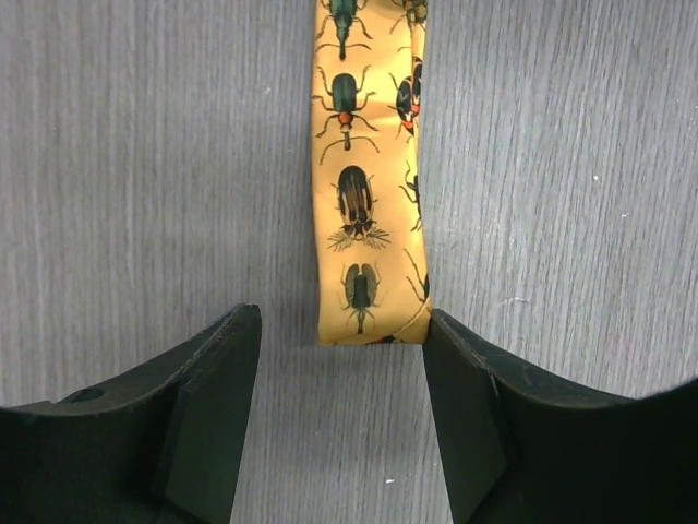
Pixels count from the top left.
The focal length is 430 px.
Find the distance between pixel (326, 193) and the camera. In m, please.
approximately 0.138 m

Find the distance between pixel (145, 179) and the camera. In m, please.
approximately 0.159 m

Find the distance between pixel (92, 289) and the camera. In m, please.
approximately 0.164 m

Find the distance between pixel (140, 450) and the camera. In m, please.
approximately 0.064 m

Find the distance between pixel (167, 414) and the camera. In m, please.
approximately 0.073 m

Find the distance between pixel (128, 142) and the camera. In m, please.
approximately 0.157 m

